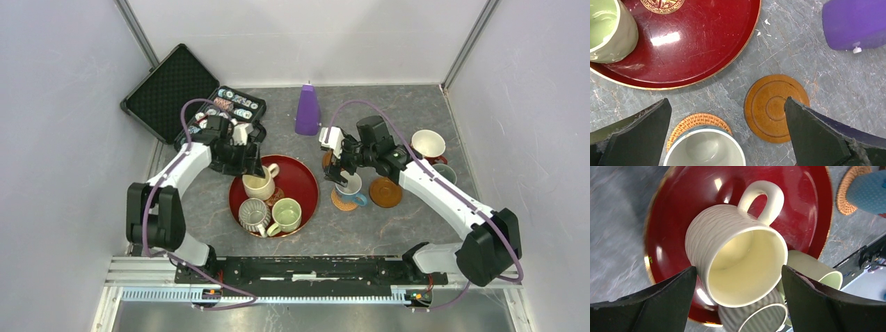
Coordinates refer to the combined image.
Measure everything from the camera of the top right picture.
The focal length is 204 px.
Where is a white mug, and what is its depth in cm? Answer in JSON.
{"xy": [703, 164], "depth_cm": 29.7}
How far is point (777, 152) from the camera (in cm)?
33.1
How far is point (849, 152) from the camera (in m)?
0.070
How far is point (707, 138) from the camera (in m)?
0.306
